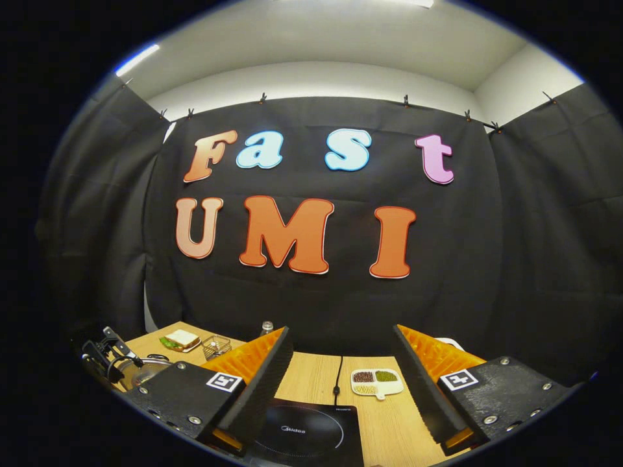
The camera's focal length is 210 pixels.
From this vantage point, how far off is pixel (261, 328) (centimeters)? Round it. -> Around 71 cm.
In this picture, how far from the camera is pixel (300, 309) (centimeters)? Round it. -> 69 cm, roughly.
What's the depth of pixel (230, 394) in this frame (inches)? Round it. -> Looks like 2 in.
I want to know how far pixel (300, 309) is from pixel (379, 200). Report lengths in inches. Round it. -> Best guess: 20 in.
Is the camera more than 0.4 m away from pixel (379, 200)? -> yes
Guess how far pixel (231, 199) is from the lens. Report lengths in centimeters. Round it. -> Approximately 77 cm.
